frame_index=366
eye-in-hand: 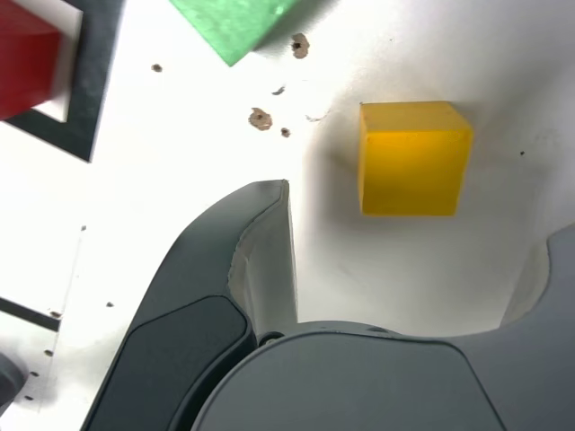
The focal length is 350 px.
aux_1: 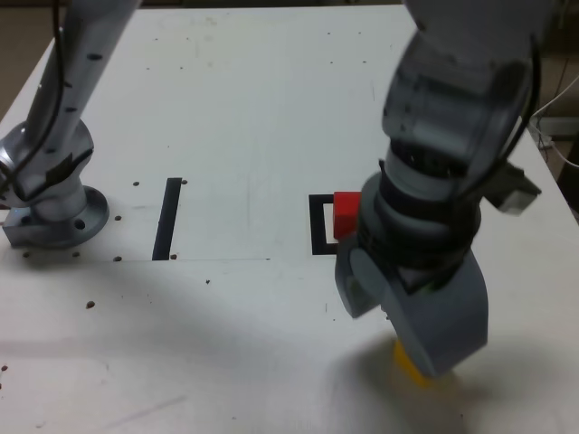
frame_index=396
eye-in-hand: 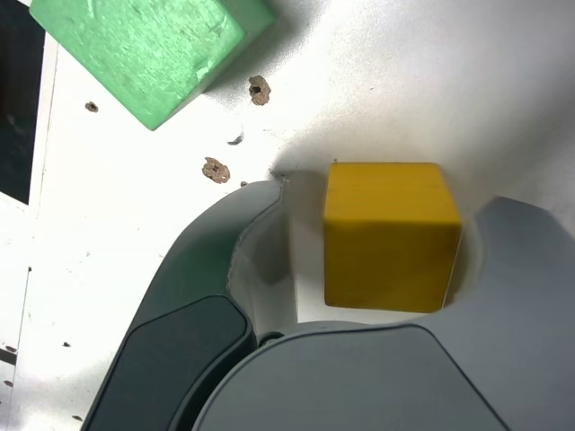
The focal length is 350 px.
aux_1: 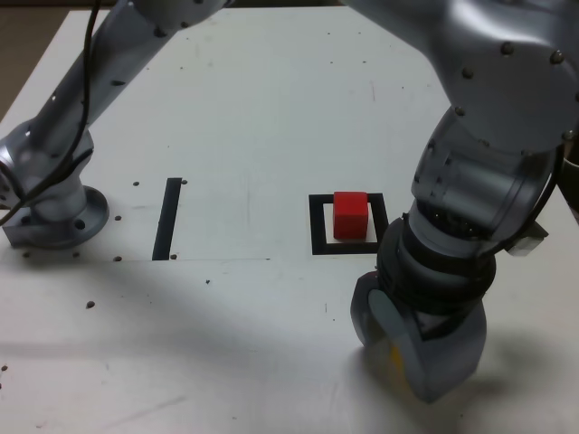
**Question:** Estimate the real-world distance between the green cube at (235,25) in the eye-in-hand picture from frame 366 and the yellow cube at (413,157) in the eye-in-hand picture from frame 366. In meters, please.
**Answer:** 0.08 m

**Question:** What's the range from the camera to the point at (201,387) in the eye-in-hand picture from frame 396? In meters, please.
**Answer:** 0.06 m

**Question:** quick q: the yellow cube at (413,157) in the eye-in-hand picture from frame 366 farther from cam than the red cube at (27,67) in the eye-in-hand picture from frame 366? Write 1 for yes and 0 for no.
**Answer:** 0

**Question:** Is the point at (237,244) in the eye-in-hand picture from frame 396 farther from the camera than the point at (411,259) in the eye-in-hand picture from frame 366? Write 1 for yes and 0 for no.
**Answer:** 0

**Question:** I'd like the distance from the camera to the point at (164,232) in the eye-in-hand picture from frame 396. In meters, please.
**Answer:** 0.17 m

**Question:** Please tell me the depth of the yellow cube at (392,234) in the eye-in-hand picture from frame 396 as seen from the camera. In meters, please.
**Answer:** 0.10 m

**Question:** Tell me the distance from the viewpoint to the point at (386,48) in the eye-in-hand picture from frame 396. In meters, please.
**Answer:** 0.11 m

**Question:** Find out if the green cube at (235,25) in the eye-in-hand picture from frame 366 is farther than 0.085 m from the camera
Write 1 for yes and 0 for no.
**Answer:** 1

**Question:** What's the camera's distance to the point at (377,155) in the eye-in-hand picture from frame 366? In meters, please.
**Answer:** 0.13 m

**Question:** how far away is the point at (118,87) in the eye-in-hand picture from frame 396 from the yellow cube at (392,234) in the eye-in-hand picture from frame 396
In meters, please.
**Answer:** 0.09 m

